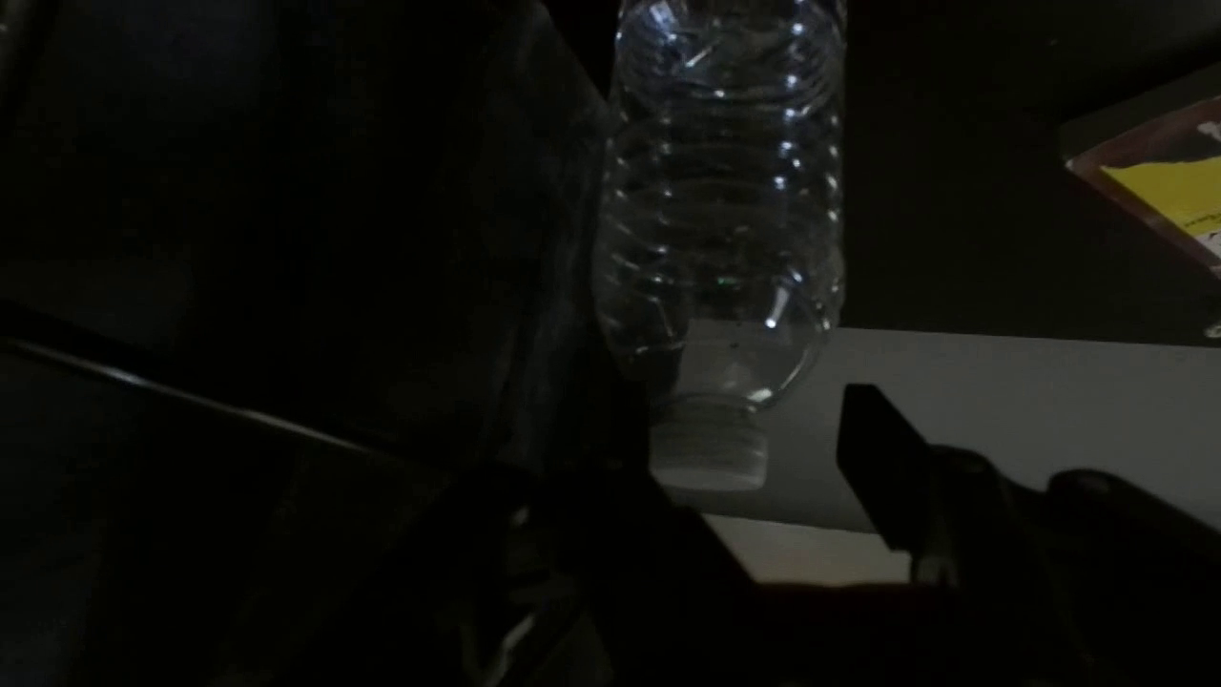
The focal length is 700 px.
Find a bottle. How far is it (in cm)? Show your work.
Position in the image: (718, 263)
Endpoints: (595, 245), (838, 245)
Span in the image = 838 − 595 = 243 px
Physical span ≈ 5.9 cm
Depth = focal length × physical span / span in the image = 700 × 5.9 / 243 = 17.0 cm
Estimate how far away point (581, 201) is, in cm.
29.1
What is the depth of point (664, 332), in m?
0.16
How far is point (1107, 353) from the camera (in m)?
0.75
